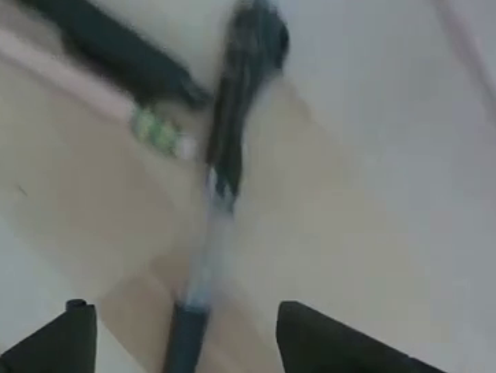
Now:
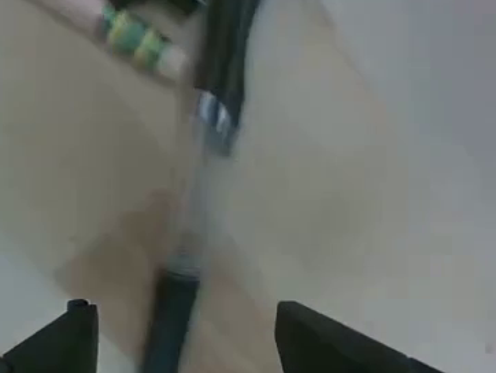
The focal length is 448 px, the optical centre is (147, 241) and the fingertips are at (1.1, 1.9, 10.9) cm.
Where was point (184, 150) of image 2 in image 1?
[197, 211]
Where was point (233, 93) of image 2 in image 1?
[234, 168]
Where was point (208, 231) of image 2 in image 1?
[218, 272]
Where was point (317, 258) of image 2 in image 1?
[308, 295]
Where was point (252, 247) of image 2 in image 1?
[253, 285]
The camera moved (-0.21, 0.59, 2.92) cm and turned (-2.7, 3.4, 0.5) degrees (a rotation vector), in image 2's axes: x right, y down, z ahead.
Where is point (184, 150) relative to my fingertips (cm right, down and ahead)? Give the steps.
In image 1: (197, 211)
Lens distortion: small
Without the rotation = (197, 211) rotated by (2.7, -3.4, -0.5) degrees = (170, 190)
Parallax in y = 190 - 150 = 40 px
Pixels from centre = 190 - 241 = -51 px
Depth = (focal length * move down - pixels from centre * move ahead) / parallax = (448 * 0.59 - (-51) * 2.92) / 40 = (264.32 - (-148.92)) / 40 = 413.24 / 40 = 10.3 cm
Right of the camera = (x - centre x) * depth / focal length = (184 - 147) * 10.3 / 448 = 0.9 cm
Down from the camera = (y - centre y) * depth / focal length = (150 - 241) * 10.3 / 448 = -2.1 cm
Offset = (right, down, depth) - fingertips = (0.9, -2.1, 10.3) - (1.1, 1.9, 10.9) = (-0.2, -4.0, -0.6) cm
Between the fingers? no
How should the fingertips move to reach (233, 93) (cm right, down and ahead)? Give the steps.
In image 1: (234, 168)
Lens distortion: small
Without the rotation = (234, 168) rotated by (2.7, -3.4, -0.5) degrees = (207, 146)
Parallax in y = 146 - 93 = 53 px
Pixels from centre = 146 - 241 = -95 px
Depth = (focal length * move down - pixels from centre * move ahead) / parallax = (448 * 0.59 - (-95) * 2.92) / 53 = (264.32 - (-277.4)) / 53 = 541.72 / 53 = 10.2 cm
Right of the camera = (x - centre x) * depth / focal length = (233 - 147) * 10.2 / 448 = 2.0 cm
Down from the camera = (y - centre y) * depth / focal length = (93 - 241) * 10.2 / 448 = -3.4 cm
Offset = (right, down, depth) - fingertips = (2.0, -3.4, 10.2) - (1.1, 1.9, 10.9) = (0.9, -5.3, -0.7) cm
Between the fingers? no
